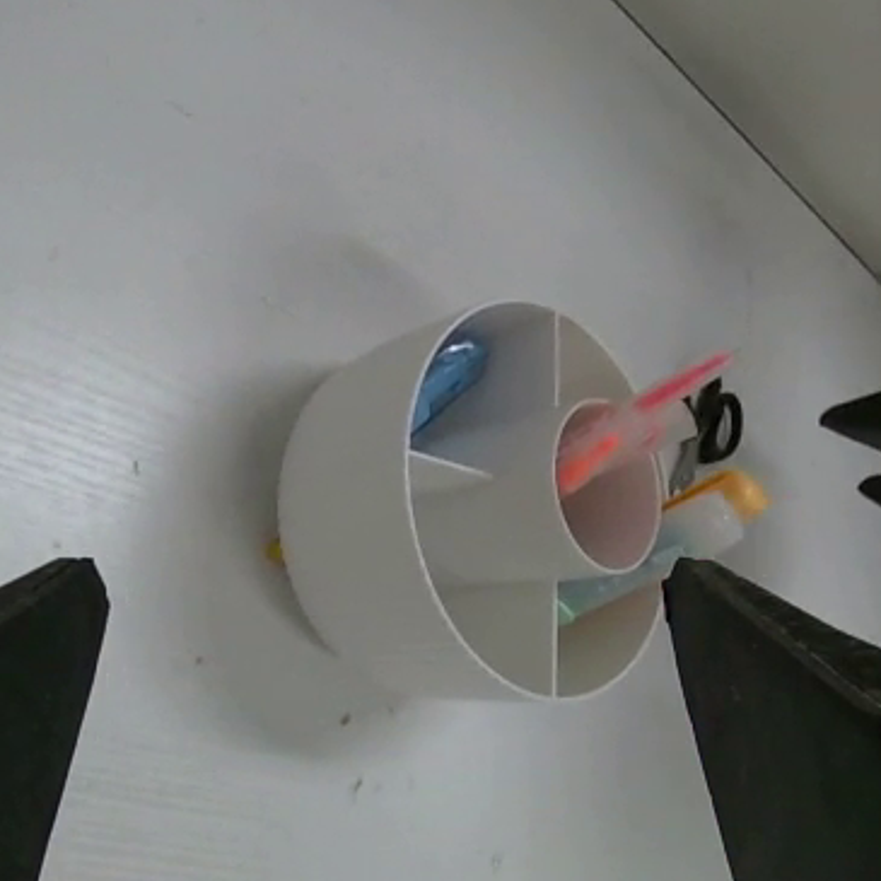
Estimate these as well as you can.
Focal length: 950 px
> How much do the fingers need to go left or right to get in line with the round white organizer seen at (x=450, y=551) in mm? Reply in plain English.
Should be 16 millimeters to the right.
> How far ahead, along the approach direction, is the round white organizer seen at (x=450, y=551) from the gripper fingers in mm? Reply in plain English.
Approx. 113 millimeters.
